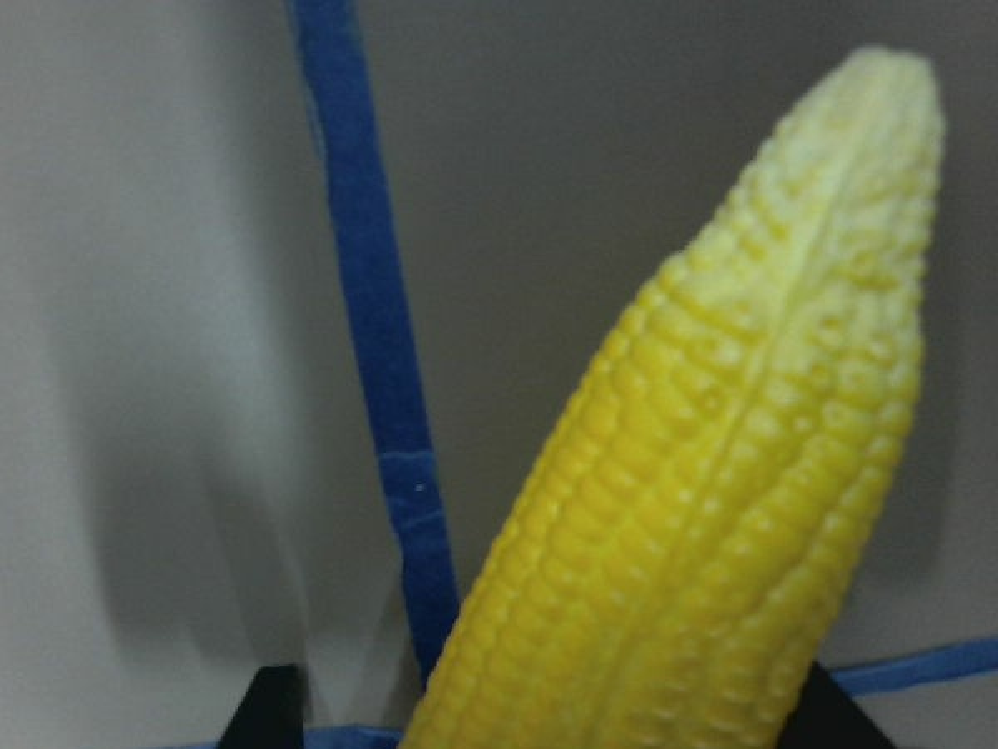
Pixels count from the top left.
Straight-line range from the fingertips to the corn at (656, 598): 3 inches.
